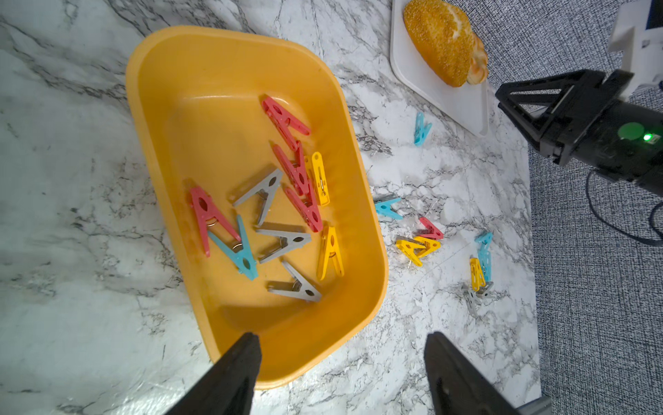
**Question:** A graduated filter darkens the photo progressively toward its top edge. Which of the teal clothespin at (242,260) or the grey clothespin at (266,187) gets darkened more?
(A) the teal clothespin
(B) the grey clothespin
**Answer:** B

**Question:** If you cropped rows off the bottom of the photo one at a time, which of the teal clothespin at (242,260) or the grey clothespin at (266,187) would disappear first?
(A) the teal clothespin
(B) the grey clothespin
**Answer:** A

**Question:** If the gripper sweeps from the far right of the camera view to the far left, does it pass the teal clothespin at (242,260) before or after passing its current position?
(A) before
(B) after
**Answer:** B

